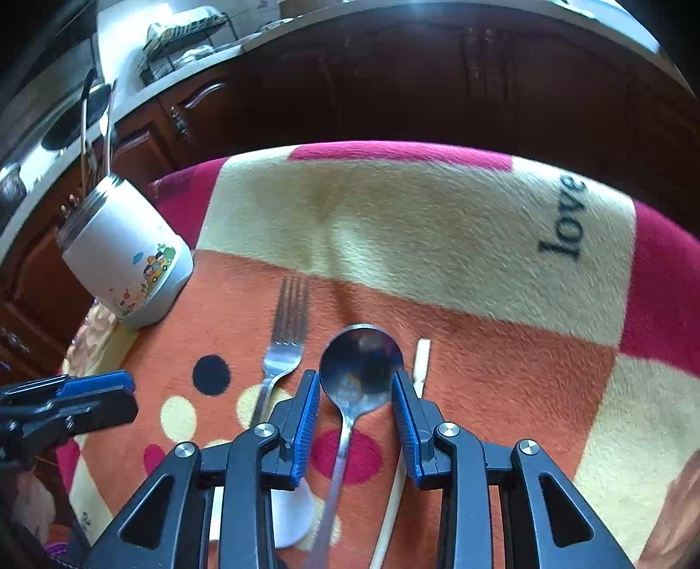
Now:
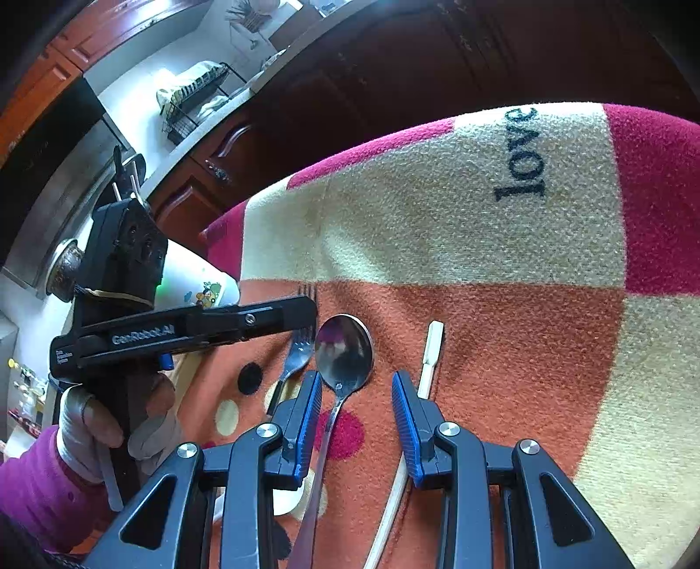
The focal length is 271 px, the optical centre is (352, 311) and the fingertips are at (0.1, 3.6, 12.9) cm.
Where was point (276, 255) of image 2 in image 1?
[256, 231]
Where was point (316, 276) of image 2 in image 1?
[311, 268]
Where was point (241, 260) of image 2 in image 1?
[202, 226]
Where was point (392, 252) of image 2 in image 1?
[420, 267]
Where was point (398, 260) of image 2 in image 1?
[426, 277]
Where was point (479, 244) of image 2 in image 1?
[516, 285]
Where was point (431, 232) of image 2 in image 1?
[470, 260]
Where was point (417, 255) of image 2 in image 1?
[449, 278]
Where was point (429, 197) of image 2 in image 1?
[476, 226]
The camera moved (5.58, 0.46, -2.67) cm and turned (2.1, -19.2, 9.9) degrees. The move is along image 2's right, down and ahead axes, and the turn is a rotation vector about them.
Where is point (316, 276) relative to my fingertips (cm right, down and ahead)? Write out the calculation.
Same point in image 1: (311, 268)
Lens distortion: small
With the camera's turn undone = (311, 268) rotated by (-2.1, 19.2, -9.9) degrees = (396, 278)
Parallax in x = 396 - 316 = 80 px
Pixels from centre = 396 - 352 = 44 px
Depth = (focal length * move right - pixels from centre * move ahead) / parallax = (271 * 5.58 - 44 * (-2.67)) / 80 = (1512.18 - (-117.48)) / 80 = 1629.66 / 80 = 20.4 cm
Right of the camera = (x - centre x) * depth / focal length = (316 - 352) * 20.4 / 271 = -2.7 cm
Down from the camera = (y - centre y) * depth / focal length = (276 - 311) * 20.4 / 271 = -2.6 cm
From the fingertips = (right, down, depth) - fingertips = (-2.7, -2.6, 20.4) - (0.1, 3.6, 12.9) = (-2.8, -6.2, 7.5) cm
Would closing now pinch that exact spot? no
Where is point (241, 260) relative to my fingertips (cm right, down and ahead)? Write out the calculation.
Same point in image 1: (202, 226)
Lens distortion: too large to triangulate
Estimated depth: about 30.3 cm
Right of the camera: about -13.3 cm
Down from the camera: about -6.1 cm
From the fingertips = (right, down, depth) - fingertips = (-13.3, -6.1, 30.3) - (0.1, 3.6, 12.9) = (-13.4, -9.7, 17.4) cm
Would closing now pinch that exact spot? no
